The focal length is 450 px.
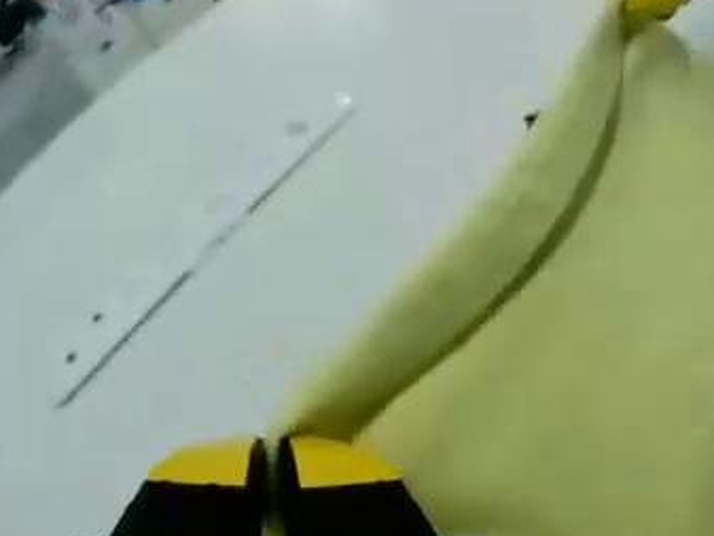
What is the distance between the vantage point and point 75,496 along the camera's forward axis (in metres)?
0.18

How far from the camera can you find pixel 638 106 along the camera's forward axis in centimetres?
20.1

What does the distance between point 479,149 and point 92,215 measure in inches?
13.90

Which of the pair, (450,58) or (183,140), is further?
(183,140)

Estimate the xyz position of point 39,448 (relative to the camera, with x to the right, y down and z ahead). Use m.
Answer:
(-0.192, 0.119, 0.215)

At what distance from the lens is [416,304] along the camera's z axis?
15.3 centimetres

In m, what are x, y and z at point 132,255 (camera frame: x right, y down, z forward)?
(-0.165, -0.009, 0.305)

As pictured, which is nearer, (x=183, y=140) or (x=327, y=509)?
(x=327, y=509)

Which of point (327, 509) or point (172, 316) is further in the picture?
point (172, 316)

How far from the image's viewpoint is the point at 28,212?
0.47 meters

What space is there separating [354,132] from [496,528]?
0.25 m

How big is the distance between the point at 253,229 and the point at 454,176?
12.4cm

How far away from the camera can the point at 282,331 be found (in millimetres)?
212

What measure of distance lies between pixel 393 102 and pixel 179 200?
17.8cm

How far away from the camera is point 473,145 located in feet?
0.80

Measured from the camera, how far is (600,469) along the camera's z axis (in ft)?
0.39

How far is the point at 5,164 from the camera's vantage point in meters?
0.64

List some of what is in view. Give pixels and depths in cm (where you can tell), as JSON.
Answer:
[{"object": "white table", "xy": [210, 109], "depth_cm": 41.8}, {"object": "pale yellow garment", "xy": [674, 384]}]
